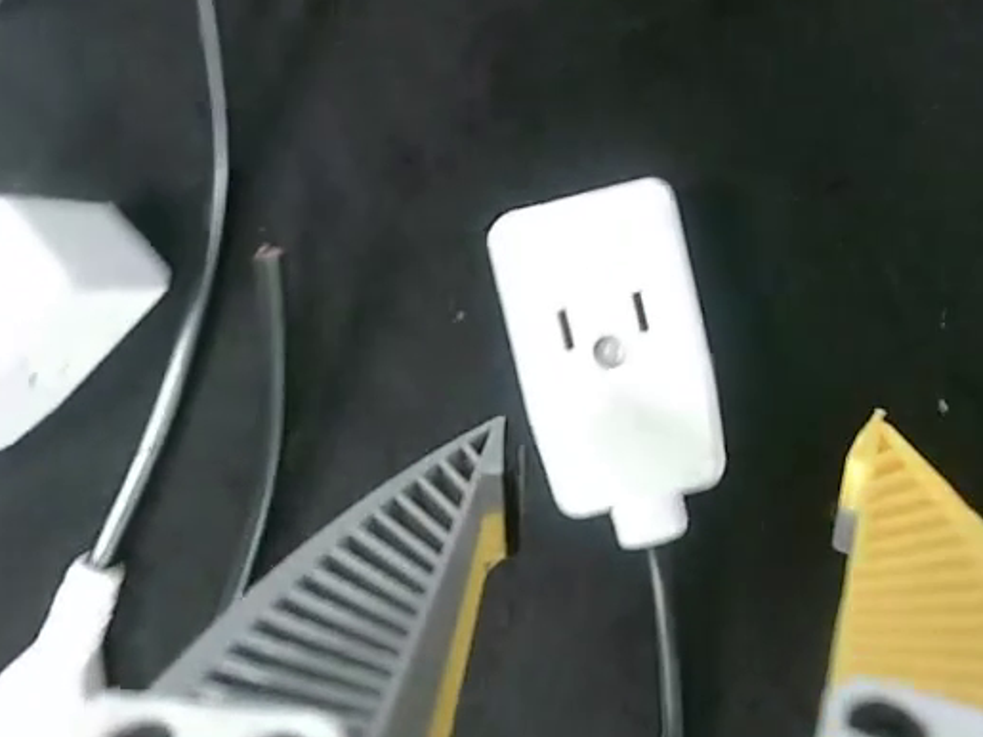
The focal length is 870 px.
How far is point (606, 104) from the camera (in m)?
0.15
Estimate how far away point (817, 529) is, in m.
0.15
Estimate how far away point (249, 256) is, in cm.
15.6
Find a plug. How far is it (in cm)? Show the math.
Location: (592, 273)
Opposite edges: (575, 195), (657, 542)
Span in pixels = √((657 − 575)² + (542 − 195)²) = 357 px
Physical span ≈ 5.7 cm
Distance from the camera = focal length × physical span ÷ span in pixels = 870 × 5.7 ÷ 357 = 13.9 cm
